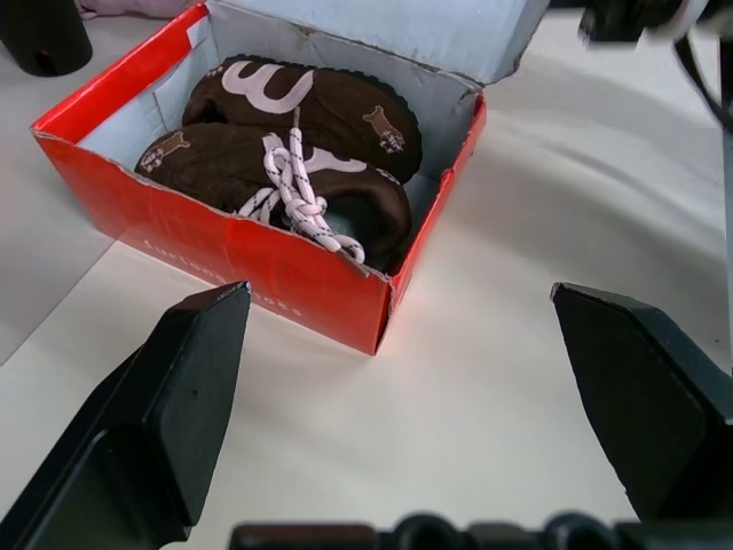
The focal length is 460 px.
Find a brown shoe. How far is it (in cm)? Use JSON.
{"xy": [355, 117], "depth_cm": 24.5}
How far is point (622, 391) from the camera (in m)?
0.077
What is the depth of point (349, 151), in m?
0.248
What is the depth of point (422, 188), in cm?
29.9
